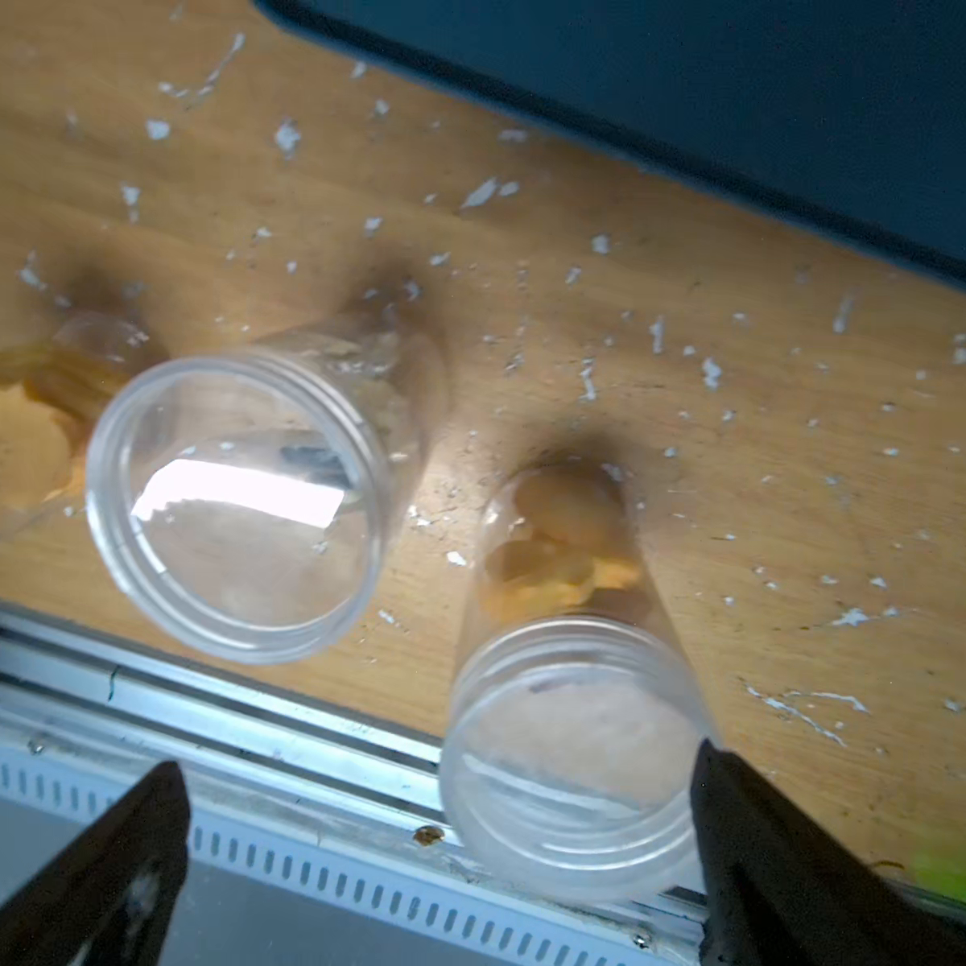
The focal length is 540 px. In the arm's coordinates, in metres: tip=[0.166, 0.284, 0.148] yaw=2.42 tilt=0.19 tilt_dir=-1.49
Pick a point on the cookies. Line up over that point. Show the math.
Cookies: pixel (553, 542)
Where the gripper would land: (487, 492)
Offset right in the image: about 0.024 m
Offset up in the image: about 0.008 m, ignoring height (the point only appears below the landing spot because of the viewpoint)
Image right, in the arm's axes = (cos(yaw), sin(yaw)) = (cos(2.42), sin(2.42)) = (-0.751, 0.661)
Image up, in the arm's axes = (-sin(yaw), cos(yaw)) = (-0.661, -0.751)
Move = offset right * image right + offset up * image up = 0.024 * (-0.751, 0.661) + 0.008 * (-0.661, -0.751) = (-0.023, 0.010) m
New position = tip + move = (0.166, 0.284) + (-0.023, 0.010) = (0.143, 0.294) m
Distance to move = sqrt((-0.023)^2 + 0.010^2) = 0.025 m
Lined up before moving (within 0.02 m)? 0.025 >= 0.02, so no
